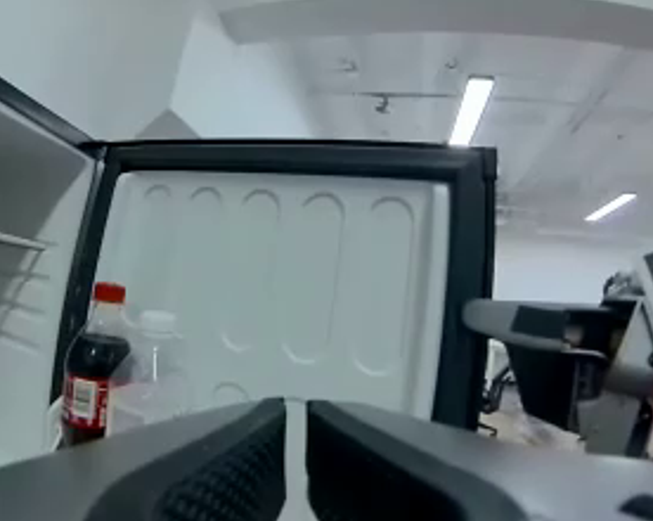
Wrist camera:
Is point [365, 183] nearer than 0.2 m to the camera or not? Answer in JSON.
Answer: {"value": false}
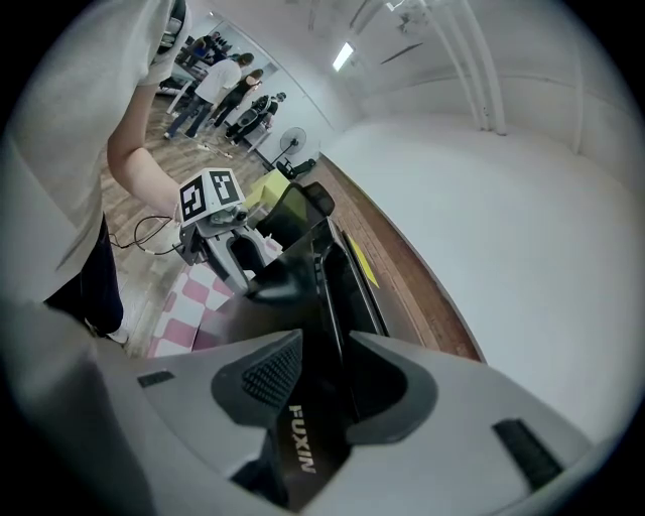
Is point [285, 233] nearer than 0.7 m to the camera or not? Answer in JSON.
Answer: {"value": false}
